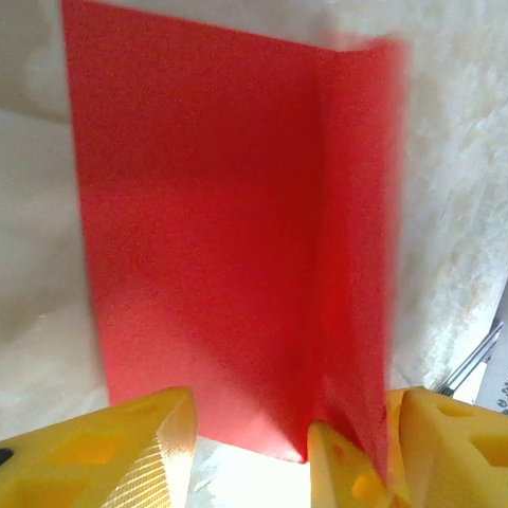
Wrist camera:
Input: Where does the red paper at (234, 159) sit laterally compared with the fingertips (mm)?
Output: 19 millimeters to the left, approximately.
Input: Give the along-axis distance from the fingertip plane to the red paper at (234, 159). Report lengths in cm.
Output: Approx. 5.7 centimeters.
